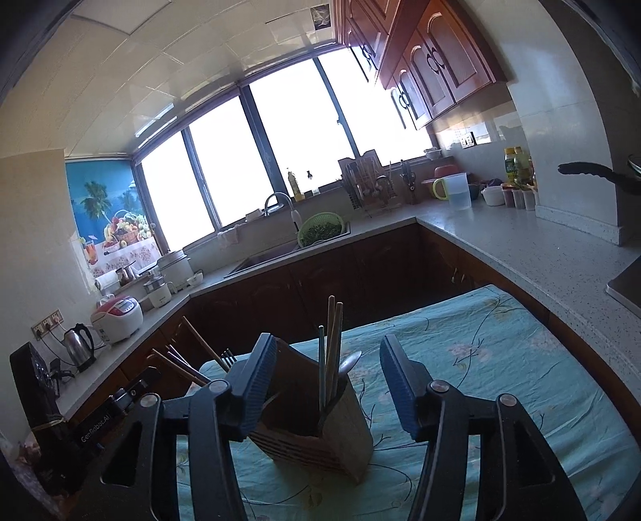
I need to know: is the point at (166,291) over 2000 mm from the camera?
No
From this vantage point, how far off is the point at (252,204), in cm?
203.4 cm
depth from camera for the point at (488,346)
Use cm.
31.5 cm
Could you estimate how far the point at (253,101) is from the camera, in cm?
167.9 cm
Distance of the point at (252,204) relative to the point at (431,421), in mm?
2182 mm
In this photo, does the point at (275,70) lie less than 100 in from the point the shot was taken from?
Yes
